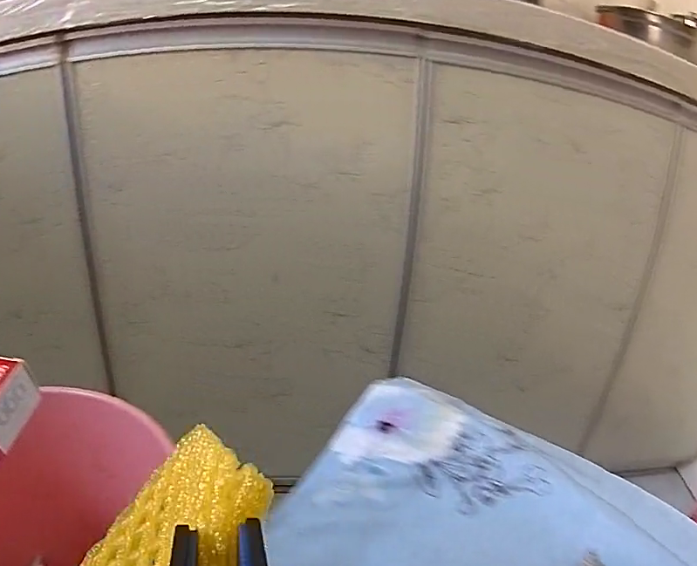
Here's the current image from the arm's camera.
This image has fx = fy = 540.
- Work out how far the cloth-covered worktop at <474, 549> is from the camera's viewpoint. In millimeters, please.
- 260mm.
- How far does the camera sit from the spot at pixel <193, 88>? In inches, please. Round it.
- The spot at pixel <193, 88> sits about 22in away.
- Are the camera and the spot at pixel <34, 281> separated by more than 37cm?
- yes
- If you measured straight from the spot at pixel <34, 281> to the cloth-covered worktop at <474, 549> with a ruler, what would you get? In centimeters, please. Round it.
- Approximately 61cm.
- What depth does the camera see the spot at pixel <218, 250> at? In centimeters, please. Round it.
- 64cm from the camera.
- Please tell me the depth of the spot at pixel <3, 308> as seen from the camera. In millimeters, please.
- It's roughly 612mm from the lens.
